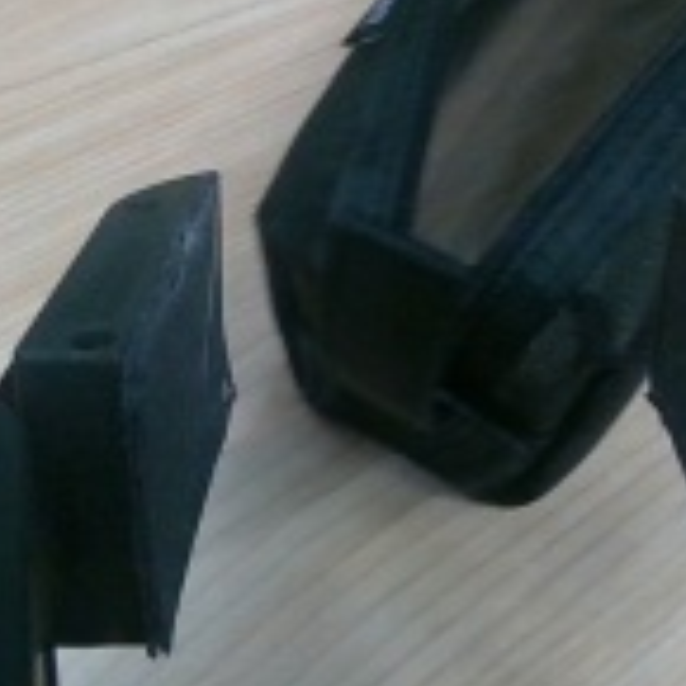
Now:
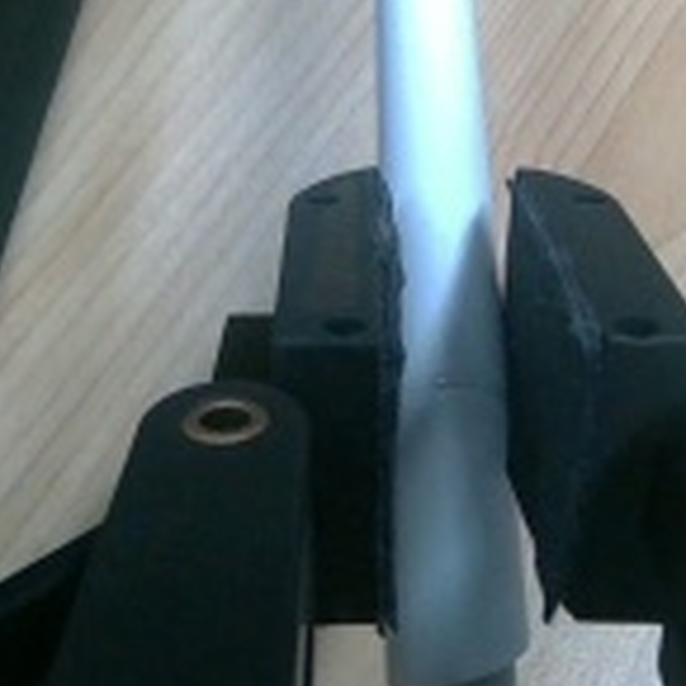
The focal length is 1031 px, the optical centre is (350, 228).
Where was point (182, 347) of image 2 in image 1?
out of view
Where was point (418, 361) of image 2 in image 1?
out of view
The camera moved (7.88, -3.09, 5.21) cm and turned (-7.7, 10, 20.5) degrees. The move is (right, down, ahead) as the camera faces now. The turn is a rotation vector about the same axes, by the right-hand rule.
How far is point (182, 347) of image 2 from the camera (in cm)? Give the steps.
Match in image 1: out of view, so can't triangulate
Estimated depth ≈ 16.8 cm
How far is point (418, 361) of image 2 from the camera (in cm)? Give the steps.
Match in image 1: out of view, so can't triangulate
Estimated depth ≈ 9.9 cm
